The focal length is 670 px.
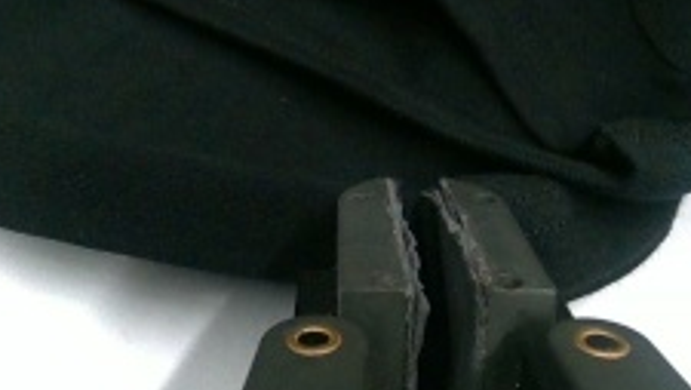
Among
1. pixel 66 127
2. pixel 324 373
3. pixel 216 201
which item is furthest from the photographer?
pixel 66 127

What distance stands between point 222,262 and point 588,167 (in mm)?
71

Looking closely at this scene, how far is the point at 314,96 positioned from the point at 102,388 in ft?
0.23

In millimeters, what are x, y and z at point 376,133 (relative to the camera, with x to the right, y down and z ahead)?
(6, -13, 138)

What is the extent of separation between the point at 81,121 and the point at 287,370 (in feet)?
0.31

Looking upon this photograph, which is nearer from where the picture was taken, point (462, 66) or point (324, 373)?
point (324, 373)

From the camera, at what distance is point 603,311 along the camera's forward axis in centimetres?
12.7

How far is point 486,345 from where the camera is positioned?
0.258 ft

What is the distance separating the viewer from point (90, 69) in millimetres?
148

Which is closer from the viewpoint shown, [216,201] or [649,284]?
[216,201]

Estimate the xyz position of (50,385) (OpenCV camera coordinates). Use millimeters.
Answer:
(-53, 34, 121)

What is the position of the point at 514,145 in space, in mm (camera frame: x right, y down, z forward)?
(33, -10, 129)

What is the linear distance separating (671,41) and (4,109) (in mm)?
153

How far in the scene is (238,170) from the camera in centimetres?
12.3

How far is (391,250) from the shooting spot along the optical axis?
0.09m

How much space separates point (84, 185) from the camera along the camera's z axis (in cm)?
13.3

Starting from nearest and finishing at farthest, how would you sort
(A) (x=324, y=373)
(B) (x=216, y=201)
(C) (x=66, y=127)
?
(A) (x=324, y=373)
(B) (x=216, y=201)
(C) (x=66, y=127)

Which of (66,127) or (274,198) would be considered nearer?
(274,198)

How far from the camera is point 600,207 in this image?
127 mm

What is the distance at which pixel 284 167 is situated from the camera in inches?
5.08

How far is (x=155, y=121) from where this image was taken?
0.14m

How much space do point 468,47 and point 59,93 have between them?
90 mm
